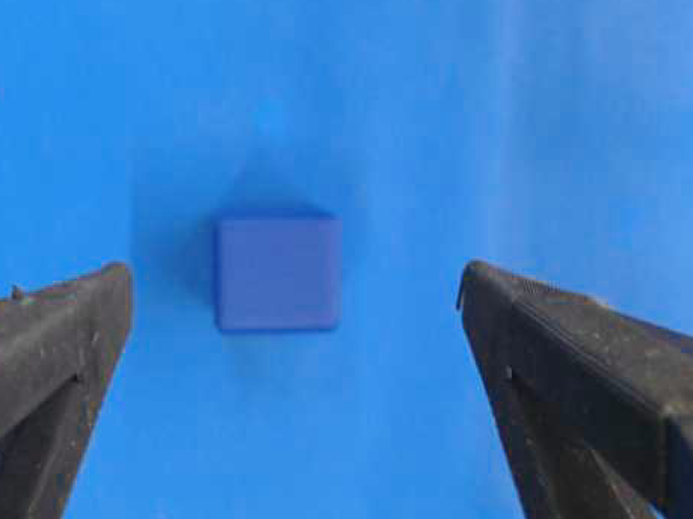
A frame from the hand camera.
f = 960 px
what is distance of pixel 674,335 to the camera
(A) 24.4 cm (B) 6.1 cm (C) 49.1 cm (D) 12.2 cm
D
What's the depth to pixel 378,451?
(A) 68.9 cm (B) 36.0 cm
B
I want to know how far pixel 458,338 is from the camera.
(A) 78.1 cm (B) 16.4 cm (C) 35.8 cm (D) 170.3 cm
C
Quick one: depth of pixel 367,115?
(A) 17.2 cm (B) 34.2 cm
B
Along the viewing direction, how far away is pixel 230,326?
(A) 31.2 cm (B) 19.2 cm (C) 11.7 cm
A
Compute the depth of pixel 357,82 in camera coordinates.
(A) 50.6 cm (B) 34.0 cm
B
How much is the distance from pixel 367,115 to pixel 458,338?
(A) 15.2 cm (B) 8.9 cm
B
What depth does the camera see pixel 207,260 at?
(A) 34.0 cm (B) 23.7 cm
A
